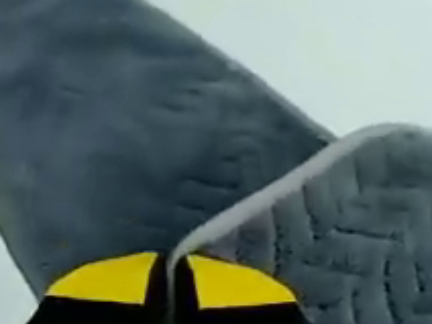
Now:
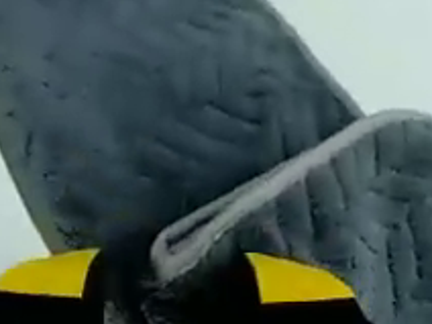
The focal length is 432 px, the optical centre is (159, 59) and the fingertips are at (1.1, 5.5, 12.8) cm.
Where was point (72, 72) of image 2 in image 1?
[59, 176]
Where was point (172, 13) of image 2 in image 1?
[146, 101]
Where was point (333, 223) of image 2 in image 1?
[298, 256]
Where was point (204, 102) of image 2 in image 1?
[181, 177]
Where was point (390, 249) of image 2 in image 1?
[387, 265]
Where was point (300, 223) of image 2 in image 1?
[263, 254]
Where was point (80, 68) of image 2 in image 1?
[65, 171]
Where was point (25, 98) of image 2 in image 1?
[22, 207]
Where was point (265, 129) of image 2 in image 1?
[242, 189]
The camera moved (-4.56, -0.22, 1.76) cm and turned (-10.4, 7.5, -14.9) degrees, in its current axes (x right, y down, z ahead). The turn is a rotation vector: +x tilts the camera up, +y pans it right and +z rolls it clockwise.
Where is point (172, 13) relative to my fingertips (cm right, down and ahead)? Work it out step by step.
Same point in image 1: (146, 101)
Lens distortion: small
Without the rotation = (146, 101) rotated by (10.4, -7.5, 14.9) degrees = (89, 11)
Disparity in x = 89 - 172 = -83 px
Pixels from centre = 89 - 159 = -70 px
Depth = (focal length * move right - pixels from centre * move ahead) / disparity = (432 * (-4.56) - (-70) * 1.76) / (-83) = (-1969.92 - (-123.2)) / (-83) = -1846.72 / (-83) = 22.2 cm
Right of the camera = (x - centre x) * depth / focal length = (172 - 159) * 22.2 / 432 = 0.7 cm
Down from the camera = (y - centre y) * depth / focal length = (13 - 59) * 22.2 / 432 = -2.4 cm
Offset = (right, down, depth) - fingertips = (0.7, -2.4, 22.2) - (1.1, 5.5, 12.8) = (-0.4, -7.9, 9.4) cm
Is that point where the fingertips would close? no
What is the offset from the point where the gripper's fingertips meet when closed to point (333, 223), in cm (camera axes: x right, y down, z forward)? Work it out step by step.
Same point in image 1: (298, 256)
Lens distortion: large, but it mostly cancels out here
Without the rotation = (298, 256) rotated by (10.4, -7.5, 14.9) degrees = (191, 184)
Disparity in x = 191 - 333 = -142 px
Pixels from centre = 191 - 159 = 32 px
Depth = (focal length * move right - pixels from centre * move ahead) / disparity = (432 * (-4.56) - 32 * 1.76) / (-142) = (-1969.92 - 56.32) / (-142) = -2026.24 / (-142) = 14.3 cm
Right of the camera ≈ 6.4 cm
Down from the camera ≈ 6.1 cm
Offset = (right, down, depth) - fingertips = (6.4, 6.1, 14.3) - (1.1, 5.5, 12.8) = (5.3, 0.6, 1.5) cm
Is that point where the fingertips would close? no
